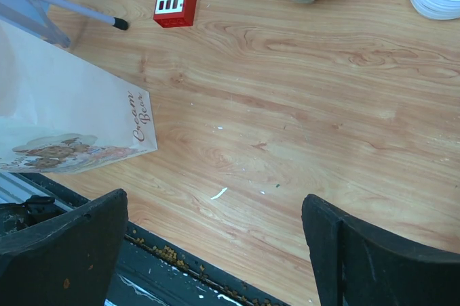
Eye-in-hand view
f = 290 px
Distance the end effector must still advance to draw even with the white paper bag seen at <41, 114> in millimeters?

166mm

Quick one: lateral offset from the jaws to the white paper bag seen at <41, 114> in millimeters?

Left: 202mm

